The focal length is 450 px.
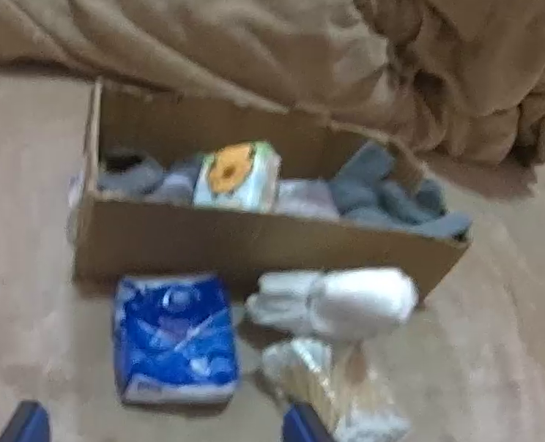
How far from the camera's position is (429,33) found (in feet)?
1.68

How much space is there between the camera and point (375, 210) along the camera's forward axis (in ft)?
1.07

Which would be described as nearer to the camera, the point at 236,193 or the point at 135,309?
the point at 135,309

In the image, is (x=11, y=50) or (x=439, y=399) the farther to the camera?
(x=11, y=50)

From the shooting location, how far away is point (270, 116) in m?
0.33

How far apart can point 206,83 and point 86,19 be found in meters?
0.14

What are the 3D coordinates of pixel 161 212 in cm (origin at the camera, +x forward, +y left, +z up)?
(20.9, 5.2, 0.4)

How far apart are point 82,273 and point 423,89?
53.0 centimetres

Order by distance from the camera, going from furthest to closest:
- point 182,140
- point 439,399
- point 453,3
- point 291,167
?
1. point 453,3
2. point 291,167
3. point 182,140
4. point 439,399

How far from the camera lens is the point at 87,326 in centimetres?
21.4

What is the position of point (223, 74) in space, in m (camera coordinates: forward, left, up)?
(0.452, 0.045, 0.154)

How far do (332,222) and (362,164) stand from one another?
4.49 inches

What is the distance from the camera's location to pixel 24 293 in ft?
0.70

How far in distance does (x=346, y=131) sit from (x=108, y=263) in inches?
8.66

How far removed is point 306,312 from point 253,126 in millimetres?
162

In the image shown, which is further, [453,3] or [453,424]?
[453,3]

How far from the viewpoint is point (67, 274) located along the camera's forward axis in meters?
0.23

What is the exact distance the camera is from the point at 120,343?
19.7 cm

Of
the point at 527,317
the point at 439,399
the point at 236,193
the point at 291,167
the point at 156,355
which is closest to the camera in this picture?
the point at 156,355

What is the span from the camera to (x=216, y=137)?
329 millimetres

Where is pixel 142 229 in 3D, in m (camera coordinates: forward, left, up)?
(0.214, 0.063, -0.004)

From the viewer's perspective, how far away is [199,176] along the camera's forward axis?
280mm

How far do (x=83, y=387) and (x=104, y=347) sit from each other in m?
0.03
